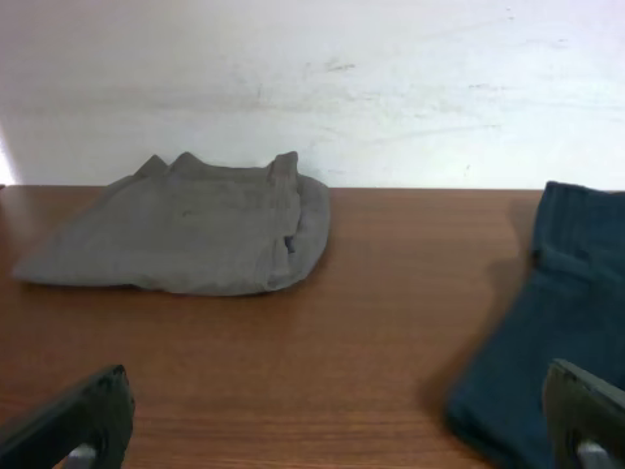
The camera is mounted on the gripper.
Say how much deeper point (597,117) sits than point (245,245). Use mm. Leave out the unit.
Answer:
106
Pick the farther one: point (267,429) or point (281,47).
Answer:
point (281,47)
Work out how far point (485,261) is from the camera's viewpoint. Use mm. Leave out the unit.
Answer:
443
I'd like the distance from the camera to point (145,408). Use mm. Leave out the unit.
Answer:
301
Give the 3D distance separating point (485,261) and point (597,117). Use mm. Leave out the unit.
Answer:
293
